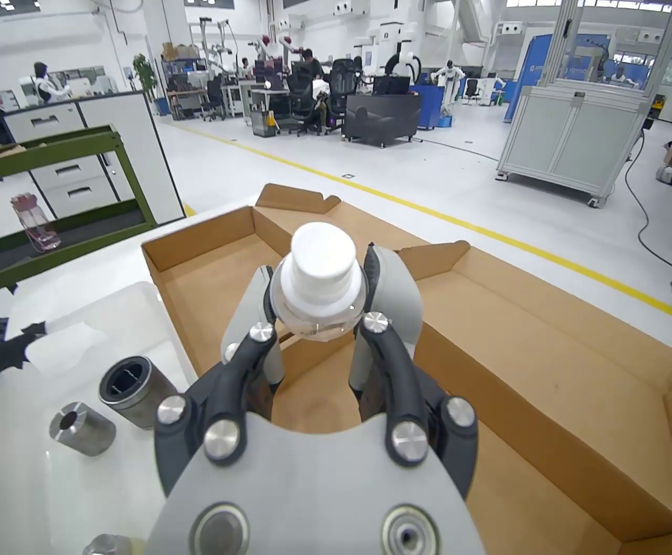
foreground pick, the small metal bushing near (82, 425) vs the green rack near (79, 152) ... small metal bushing
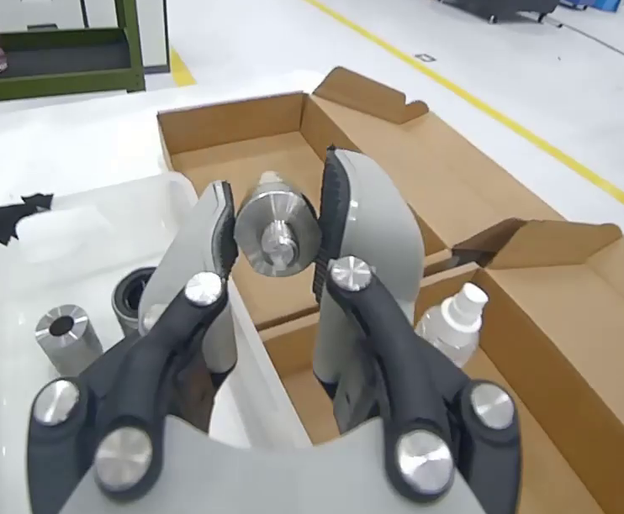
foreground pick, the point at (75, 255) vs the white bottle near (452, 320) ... white bottle near (452, 320)
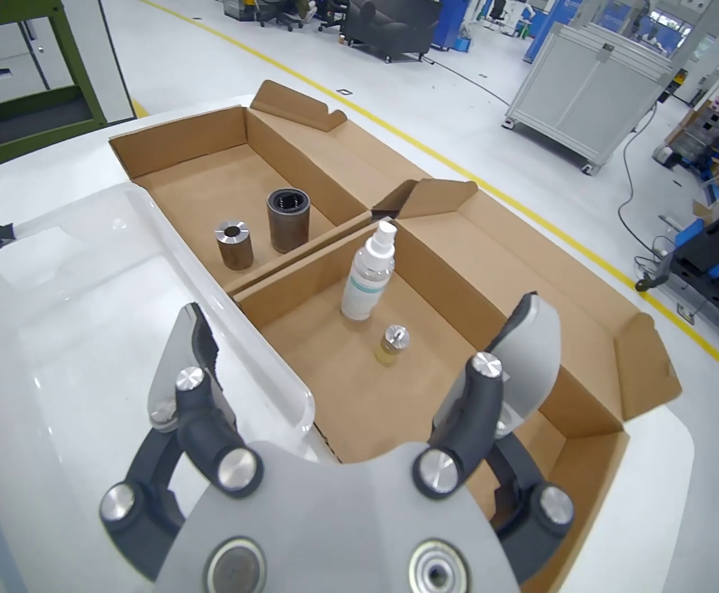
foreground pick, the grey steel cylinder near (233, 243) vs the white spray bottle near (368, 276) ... white spray bottle
